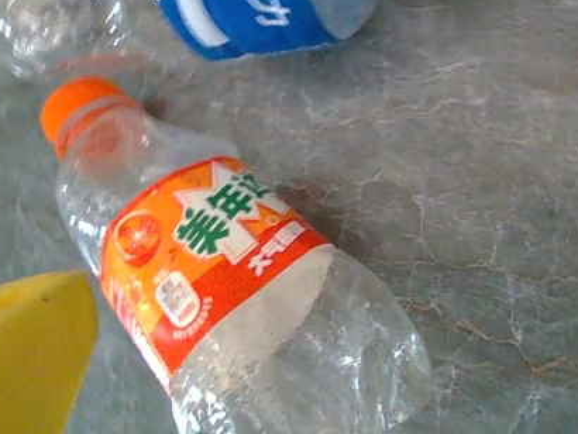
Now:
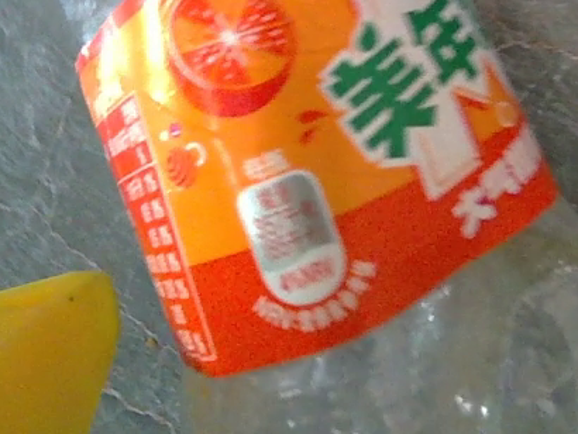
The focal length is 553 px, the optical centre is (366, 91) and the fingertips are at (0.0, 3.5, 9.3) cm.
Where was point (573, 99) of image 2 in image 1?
[371, 204]
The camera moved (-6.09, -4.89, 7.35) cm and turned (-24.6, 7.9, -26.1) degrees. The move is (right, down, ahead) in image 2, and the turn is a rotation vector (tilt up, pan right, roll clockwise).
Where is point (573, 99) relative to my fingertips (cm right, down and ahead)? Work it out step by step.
In image 1: (371, 204)
Lens distortion: small
Corrected for the turn = (371, 204) rotated by (24.6, -7.9, 26.1) degrees = (299, -57)
Parallax in x = 299 - 573 = -274 px
Pixels from centre = 299 - 366 = -67 px
Depth = (focal length * move right - pixels from centre * move ahead) / parallax = (553 * (-6.09) - (-67) * 7.35) / (-274) = (-3367.77 - (-492.45)) / (-274) = -2875.32 / (-274) = 10.5 cm
Right of the camera = (x - centre x) * depth / focal length = (573 - 366) * 10.5 / 553 = 3.9 cm
Down from the camera = (y - centre y) * depth / focal length = (99 - 91) * 10.5 / 553 = 0.2 cm
From the fingertips = (right, down, depth) - fingertips = (3.9, 0.2, 10.5) - (0.0, 3.5, 9.3) = (3.9, -3.3, 1.2) cm
Between the fingers? no
